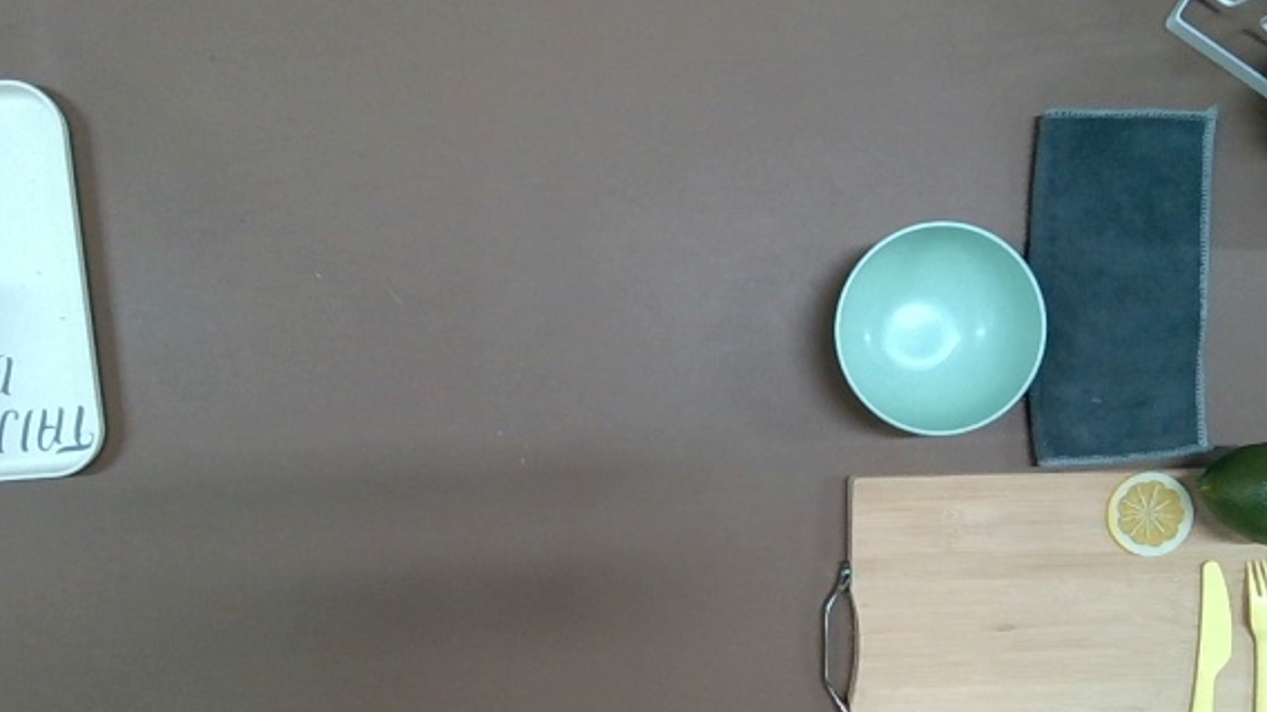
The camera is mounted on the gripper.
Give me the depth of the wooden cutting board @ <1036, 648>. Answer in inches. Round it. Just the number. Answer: 23
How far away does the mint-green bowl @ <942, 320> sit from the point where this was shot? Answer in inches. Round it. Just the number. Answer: 23
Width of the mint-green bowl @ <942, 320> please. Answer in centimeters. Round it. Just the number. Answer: 13
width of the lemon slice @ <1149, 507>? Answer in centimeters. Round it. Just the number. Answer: 6
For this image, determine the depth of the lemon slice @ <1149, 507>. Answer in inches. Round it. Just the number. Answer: 23
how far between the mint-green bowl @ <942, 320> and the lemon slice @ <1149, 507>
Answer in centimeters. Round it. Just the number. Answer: 19
